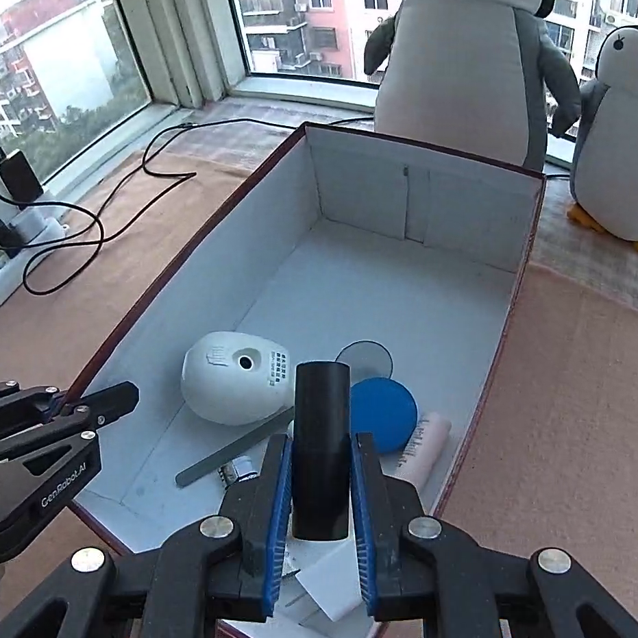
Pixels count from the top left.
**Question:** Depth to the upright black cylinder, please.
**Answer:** approx. 11 cm

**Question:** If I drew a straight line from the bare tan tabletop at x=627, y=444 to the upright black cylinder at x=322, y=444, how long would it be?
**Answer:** approx. 25 cm

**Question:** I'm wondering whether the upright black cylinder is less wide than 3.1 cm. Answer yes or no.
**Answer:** yes

